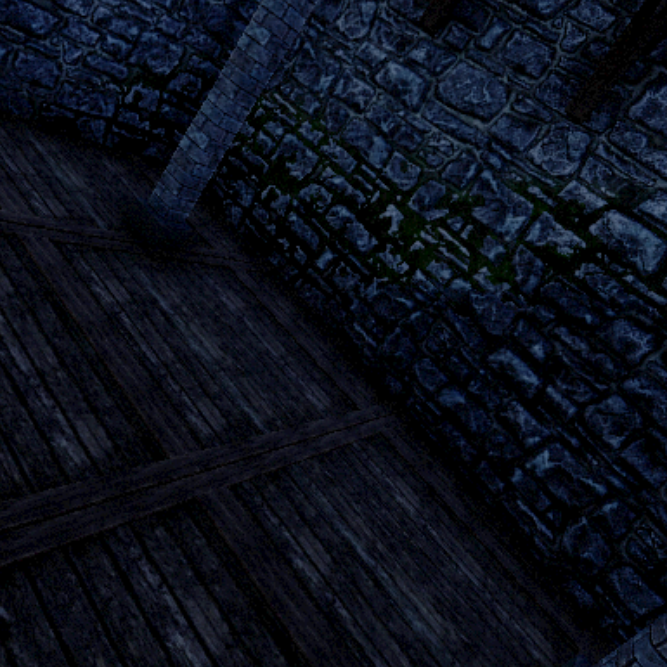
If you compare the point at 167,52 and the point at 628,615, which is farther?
the point at 167,52

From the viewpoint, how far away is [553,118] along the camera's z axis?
6.70 m

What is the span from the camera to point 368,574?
4.33m

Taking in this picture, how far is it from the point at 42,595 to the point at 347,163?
674cm

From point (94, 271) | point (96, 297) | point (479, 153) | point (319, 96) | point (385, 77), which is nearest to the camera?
point (96, 297)

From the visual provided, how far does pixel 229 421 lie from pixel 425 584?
6.85 feet

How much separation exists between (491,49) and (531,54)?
0.49 metres

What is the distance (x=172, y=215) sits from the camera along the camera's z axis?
630cm

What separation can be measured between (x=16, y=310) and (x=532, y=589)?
5382 mm

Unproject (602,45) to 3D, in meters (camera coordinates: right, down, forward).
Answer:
(2.95, -3.21, 6.46)

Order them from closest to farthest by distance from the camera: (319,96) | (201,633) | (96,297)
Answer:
1. (201,633)
2. (96,297)
3. (319,96)

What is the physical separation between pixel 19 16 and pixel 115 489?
6051 mm

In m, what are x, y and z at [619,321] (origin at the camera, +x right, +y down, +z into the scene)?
(3.05, -0.14, 6.35)

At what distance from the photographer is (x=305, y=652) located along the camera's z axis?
3.32 meters

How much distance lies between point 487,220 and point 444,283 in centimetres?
92

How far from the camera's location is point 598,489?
609cm

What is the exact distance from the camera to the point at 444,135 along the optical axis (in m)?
7.31

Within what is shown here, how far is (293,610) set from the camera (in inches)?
138

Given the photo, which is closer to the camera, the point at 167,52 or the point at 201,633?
the point at 201,633

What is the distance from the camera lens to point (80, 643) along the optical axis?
8.31 feet

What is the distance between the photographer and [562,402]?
6.48 metres

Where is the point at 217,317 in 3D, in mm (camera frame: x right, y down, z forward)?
(-1312, -175, 6063)

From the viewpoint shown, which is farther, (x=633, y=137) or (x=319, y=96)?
(x=319, y=96)
